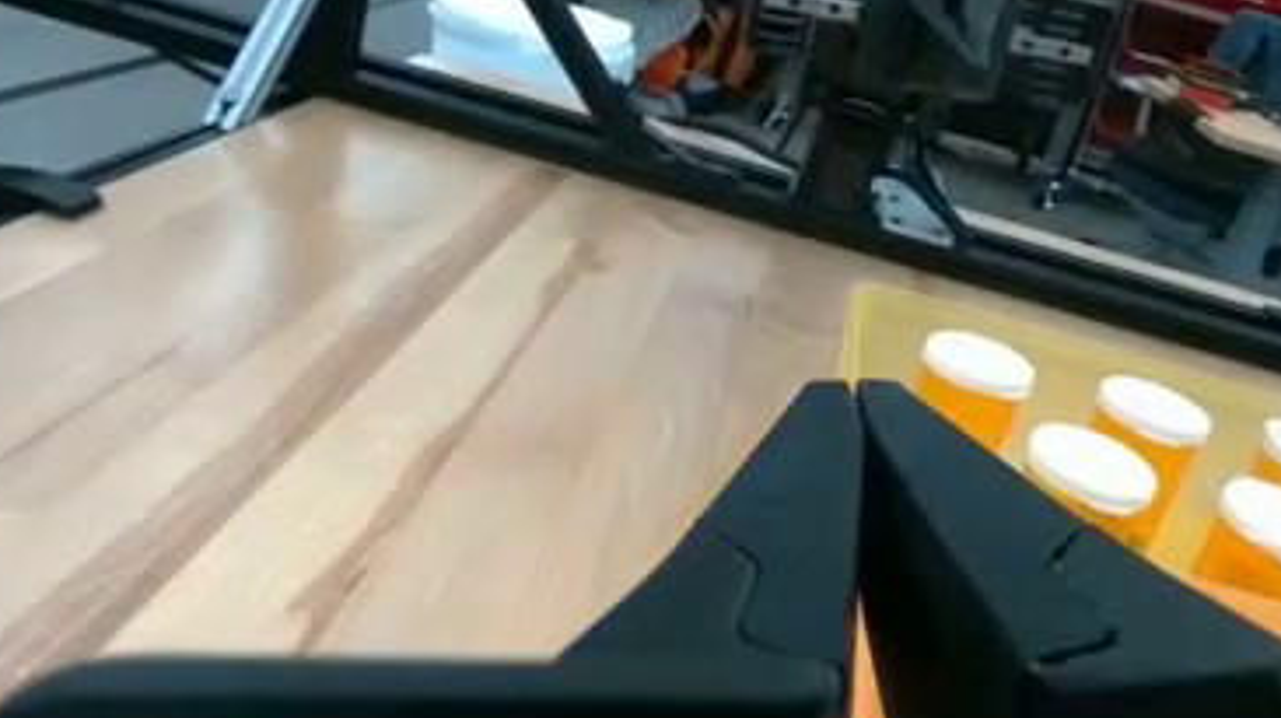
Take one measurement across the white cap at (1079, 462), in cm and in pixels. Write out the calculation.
Real span ≈ 4.5 cm
Opposite edges: (1029, 439), (1153, 496)
Span in pixels = √((1153 - 1029)² + (496 - 439)²) = 136 px
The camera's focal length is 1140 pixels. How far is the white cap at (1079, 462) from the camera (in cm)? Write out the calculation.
Distance from the camera = focal length · real span / span in pixels = 1140 · 4.5 / 136 = 37.7 cm
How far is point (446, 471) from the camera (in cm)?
41.0
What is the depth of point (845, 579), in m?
0.067
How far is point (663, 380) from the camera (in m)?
0.520
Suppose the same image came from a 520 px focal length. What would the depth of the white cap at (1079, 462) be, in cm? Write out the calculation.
Distance from the camera = focal length · real span / span in pixels = 520 · 4.5 / 136 = 17.2 cm
